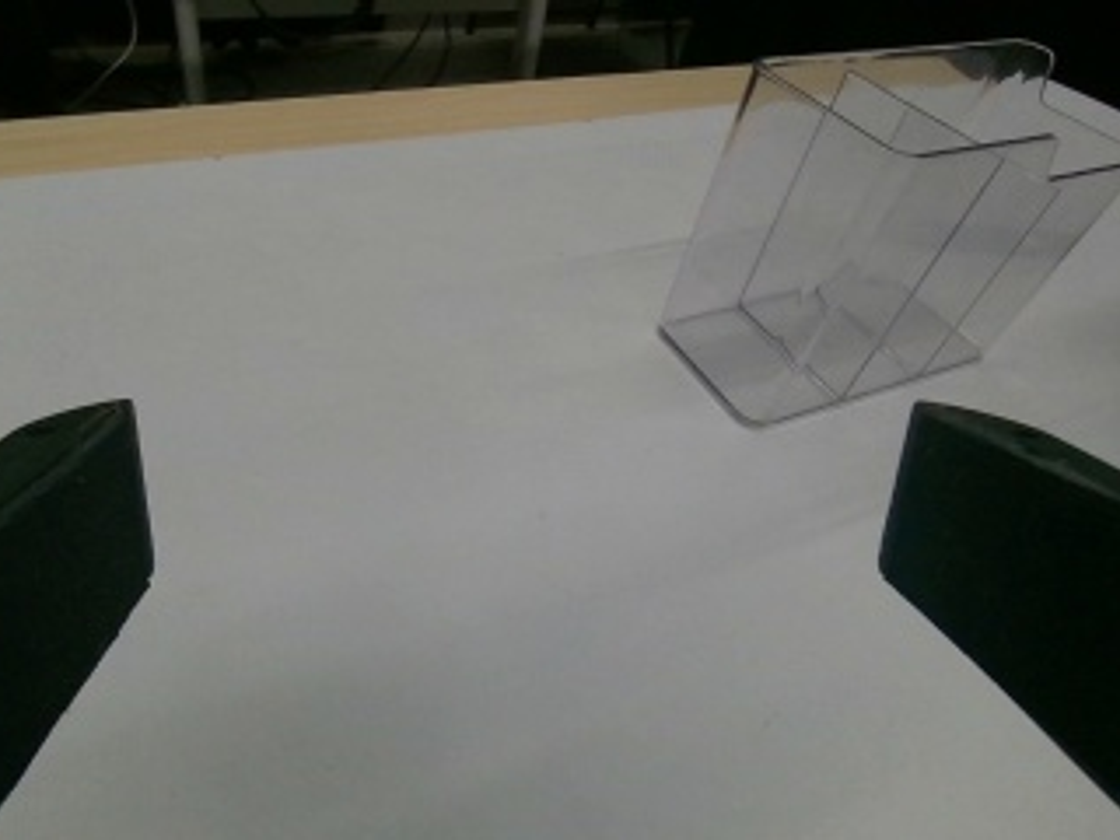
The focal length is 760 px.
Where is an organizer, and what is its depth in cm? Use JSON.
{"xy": [911, 190], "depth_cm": 19.7}
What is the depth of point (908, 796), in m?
0.182
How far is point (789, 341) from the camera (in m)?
0.246
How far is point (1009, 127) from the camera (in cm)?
27.0
